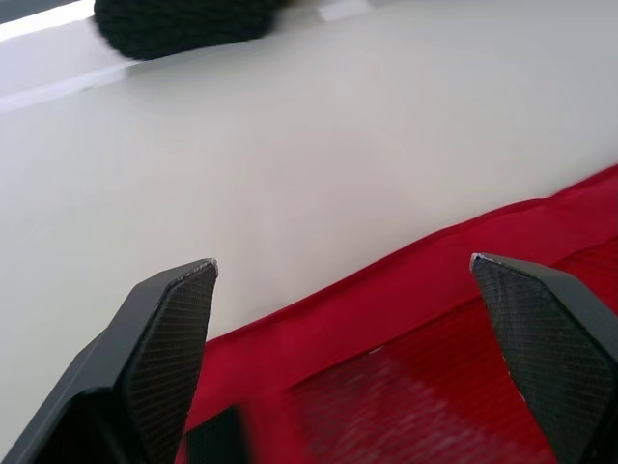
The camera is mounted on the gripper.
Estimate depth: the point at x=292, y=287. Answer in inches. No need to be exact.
about 6 inches
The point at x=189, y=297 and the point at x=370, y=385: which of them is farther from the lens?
the point at x=370, y=385
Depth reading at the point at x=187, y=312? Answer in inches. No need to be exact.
about 3 inches
